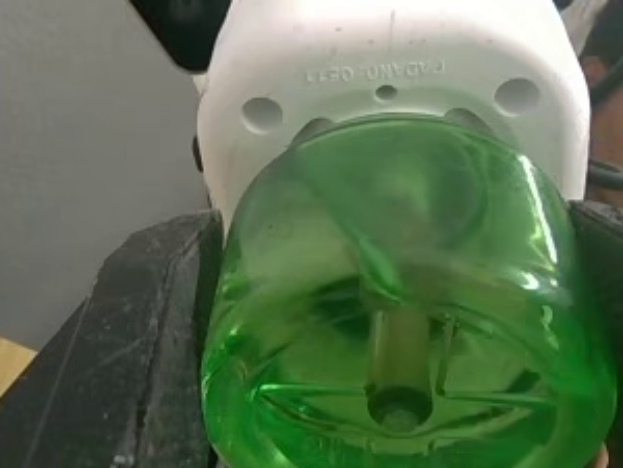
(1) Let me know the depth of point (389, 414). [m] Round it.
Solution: Around 0.09m
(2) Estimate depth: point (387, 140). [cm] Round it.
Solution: Around 9cm
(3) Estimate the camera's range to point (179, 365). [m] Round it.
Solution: Around 0.08m
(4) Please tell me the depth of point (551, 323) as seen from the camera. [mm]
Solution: Around 78mm
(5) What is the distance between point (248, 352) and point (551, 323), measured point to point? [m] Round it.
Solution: Around 0.03m
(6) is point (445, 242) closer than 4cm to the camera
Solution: No
